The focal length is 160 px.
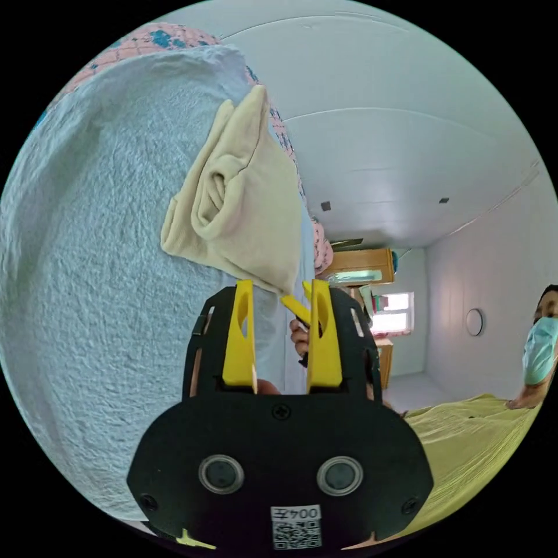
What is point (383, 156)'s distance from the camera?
2.840ft

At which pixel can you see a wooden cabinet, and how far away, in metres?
(357, 264), 3.168 metres

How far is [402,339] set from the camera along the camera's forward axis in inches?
128.95

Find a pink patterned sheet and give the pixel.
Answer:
(157,38)

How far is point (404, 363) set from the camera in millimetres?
3199

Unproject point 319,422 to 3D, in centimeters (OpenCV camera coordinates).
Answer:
(1.3, 4.6, 4.2)

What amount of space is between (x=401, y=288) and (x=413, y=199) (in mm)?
2644

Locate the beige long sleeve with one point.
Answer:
(238, 197)

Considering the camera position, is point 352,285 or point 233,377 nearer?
point 233,377

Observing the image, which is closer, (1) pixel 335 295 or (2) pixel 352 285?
(1) pixel 335 295

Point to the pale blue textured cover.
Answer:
(99,290)

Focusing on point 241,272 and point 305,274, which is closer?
point 241,272

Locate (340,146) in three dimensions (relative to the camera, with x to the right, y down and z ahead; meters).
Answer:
(0.413, -0.944, 0.851)

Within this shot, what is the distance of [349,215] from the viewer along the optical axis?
6.324 ft

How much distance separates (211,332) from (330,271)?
11.496 feet

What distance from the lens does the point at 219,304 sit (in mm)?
94

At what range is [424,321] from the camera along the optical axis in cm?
307.3

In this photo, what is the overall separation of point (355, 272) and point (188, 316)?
136.36 inches

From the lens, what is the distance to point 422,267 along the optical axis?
3109 mm

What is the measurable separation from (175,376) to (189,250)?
13.9 cm

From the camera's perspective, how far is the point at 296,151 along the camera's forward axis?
93.2 centimetres
